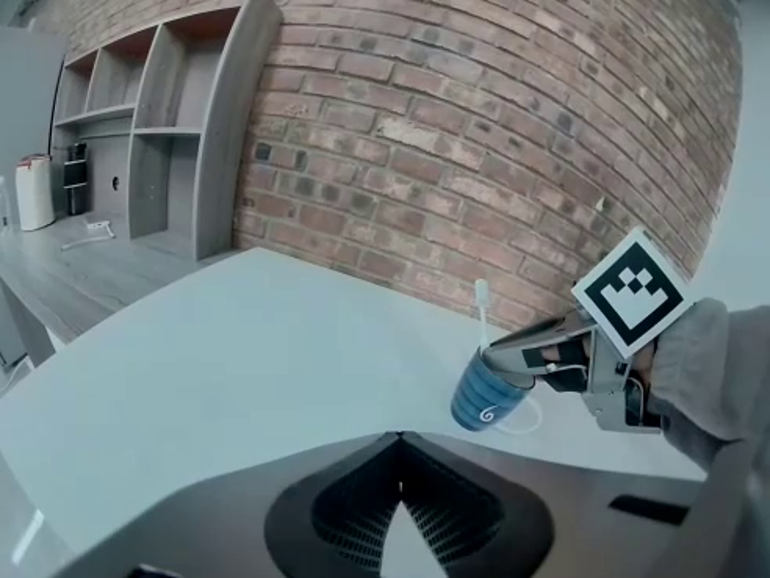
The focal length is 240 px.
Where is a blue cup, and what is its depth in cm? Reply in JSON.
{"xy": [485, 398], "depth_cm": 23.1}
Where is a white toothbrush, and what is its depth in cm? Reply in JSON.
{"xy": [482, 292], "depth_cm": 24.3}
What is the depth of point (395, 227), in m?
0.501
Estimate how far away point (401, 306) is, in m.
0.516
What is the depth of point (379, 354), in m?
0.353
